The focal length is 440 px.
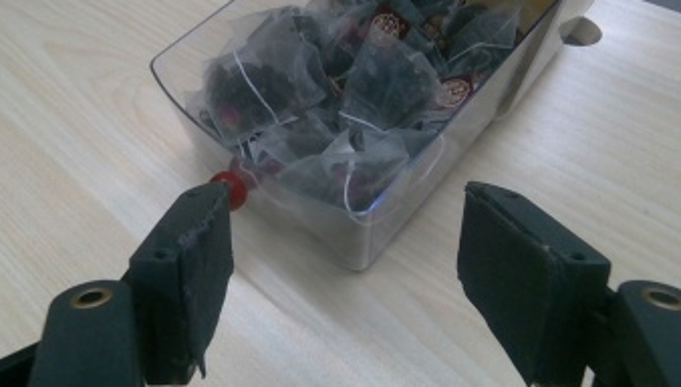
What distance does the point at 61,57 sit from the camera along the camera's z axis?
0.28 meters

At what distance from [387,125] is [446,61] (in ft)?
0.15

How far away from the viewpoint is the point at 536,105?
0.28 m

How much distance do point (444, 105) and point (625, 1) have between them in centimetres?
26.9

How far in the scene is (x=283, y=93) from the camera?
19.7 centimetres

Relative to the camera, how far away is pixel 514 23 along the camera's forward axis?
0.716ft

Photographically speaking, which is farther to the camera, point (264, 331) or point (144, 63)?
point (144, 63)

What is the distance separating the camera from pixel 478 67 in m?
0.21

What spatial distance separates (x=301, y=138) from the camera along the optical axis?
177 millimetres

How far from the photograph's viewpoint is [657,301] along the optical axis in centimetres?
6.9

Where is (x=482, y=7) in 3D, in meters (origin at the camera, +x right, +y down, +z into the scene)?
(0.071, -0.094, 0.223)

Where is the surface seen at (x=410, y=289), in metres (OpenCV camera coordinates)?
(0.030, 0.042, 0.198)

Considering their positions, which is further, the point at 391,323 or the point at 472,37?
the point at 472,37

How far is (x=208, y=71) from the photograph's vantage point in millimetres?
193

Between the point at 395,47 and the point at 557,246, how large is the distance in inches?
5.99

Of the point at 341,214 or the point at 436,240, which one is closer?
the point at 341,214

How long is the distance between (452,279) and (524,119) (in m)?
0.12

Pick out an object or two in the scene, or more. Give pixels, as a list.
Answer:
- knob (236,188)
